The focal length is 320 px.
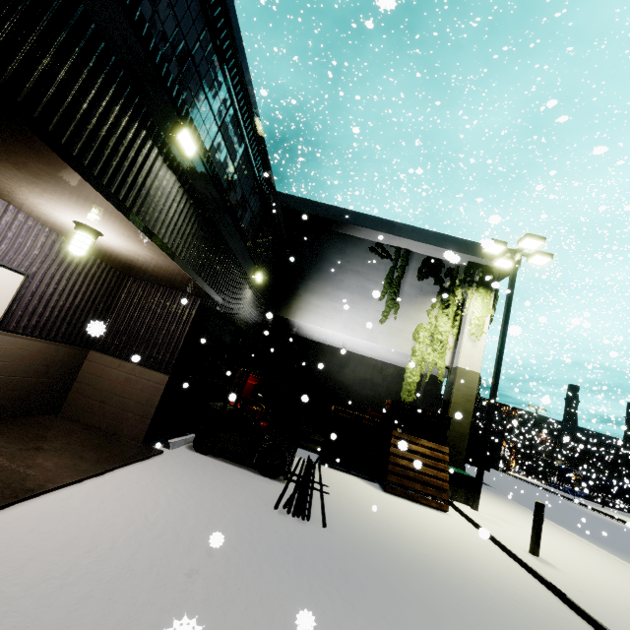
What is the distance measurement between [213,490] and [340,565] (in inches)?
98.5

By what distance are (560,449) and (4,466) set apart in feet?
346

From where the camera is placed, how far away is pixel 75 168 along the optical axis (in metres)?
3.06

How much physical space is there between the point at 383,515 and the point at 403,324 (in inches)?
344

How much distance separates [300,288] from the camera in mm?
15117

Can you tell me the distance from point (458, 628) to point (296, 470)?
5620 mm

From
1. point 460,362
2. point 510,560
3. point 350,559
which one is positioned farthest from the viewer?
point 460,362

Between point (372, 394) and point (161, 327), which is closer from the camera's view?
point (161, 327)

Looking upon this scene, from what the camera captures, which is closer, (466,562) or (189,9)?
(189,9)

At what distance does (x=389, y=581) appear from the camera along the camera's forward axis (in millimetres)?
4422

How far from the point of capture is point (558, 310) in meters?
14.2

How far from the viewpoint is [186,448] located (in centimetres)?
766

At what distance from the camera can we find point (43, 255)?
558 centimetres

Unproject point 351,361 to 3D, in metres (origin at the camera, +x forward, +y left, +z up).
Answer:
(18.16, -2.13, -2.70)

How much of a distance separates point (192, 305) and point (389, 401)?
28.0 feet

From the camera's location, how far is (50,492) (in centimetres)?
394

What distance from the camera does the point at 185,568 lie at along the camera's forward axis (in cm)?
335

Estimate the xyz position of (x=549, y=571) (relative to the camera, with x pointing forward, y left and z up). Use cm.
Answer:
(664, -495, -540)

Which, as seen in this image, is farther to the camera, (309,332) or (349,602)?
(309,332)

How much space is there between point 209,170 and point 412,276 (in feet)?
37.0

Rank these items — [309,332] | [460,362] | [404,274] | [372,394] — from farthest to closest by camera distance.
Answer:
[372,394]
[309,332]
[404,274]
[460,362]

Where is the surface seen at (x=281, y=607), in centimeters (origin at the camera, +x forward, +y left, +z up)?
(322, 35, -299)

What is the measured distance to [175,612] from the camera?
8.97 feet
